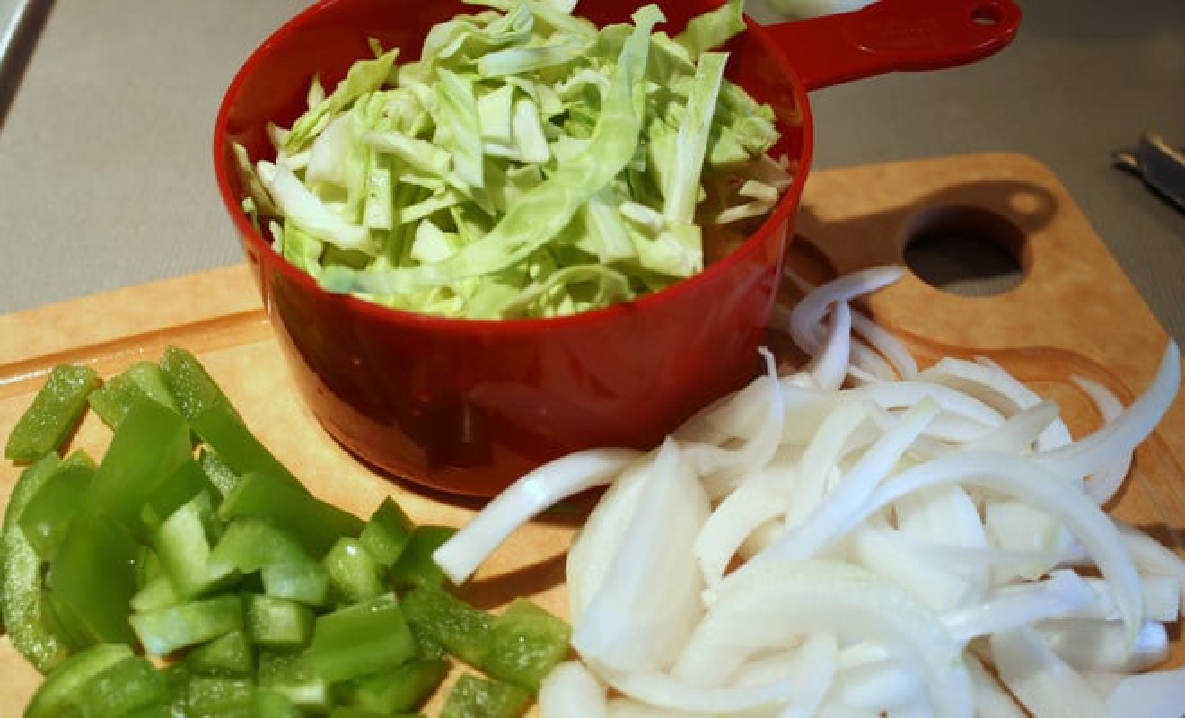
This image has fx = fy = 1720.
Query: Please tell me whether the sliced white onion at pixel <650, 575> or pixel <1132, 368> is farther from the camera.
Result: pixel <1132, 368>
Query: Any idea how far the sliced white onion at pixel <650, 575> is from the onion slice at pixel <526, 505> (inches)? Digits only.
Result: 1.1
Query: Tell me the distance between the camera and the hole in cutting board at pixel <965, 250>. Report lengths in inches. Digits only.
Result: 16.4
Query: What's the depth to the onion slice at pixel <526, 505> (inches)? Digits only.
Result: 12.7
